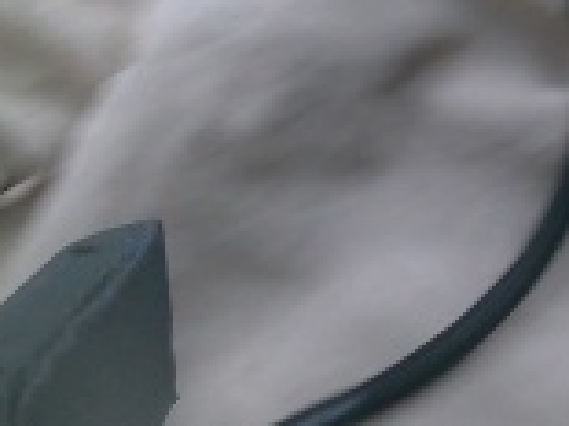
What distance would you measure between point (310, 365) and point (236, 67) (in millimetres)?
60

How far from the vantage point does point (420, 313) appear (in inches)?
4.97

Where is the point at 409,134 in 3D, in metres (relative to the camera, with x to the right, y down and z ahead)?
(0.023, -0.014, 0.142)

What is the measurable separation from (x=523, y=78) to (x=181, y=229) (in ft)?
0.22

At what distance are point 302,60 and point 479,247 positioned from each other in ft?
0.17

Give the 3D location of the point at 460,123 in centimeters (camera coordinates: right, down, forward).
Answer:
(3.2, -1.6, 14.1)

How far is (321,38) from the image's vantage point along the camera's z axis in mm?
155

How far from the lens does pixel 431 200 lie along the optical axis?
0.14 meters

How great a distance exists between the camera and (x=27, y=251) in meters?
0.13

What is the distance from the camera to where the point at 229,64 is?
0.15 meters

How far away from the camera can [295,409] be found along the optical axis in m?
0.12

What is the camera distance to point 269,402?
12.4 cm

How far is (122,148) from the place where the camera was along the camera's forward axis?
5.83 inches

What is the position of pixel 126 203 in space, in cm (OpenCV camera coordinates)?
(-2.5, -0.2, 13.7)

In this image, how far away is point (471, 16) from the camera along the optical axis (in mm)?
153
